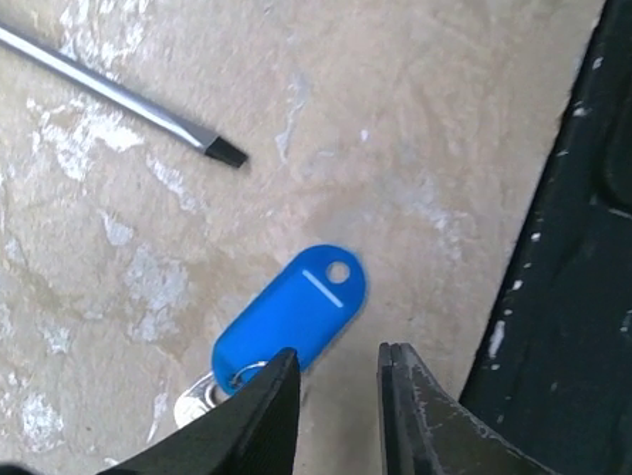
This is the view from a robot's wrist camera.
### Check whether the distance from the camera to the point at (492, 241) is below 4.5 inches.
No.

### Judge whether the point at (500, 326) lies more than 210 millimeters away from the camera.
No.

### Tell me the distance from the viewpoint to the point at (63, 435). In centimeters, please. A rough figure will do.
17 centimeters.

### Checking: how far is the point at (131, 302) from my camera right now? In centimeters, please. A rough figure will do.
17 centimeters.

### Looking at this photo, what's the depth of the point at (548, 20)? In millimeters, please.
168 millimeters.

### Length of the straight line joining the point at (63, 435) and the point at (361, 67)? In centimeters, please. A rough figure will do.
13 centimeters.

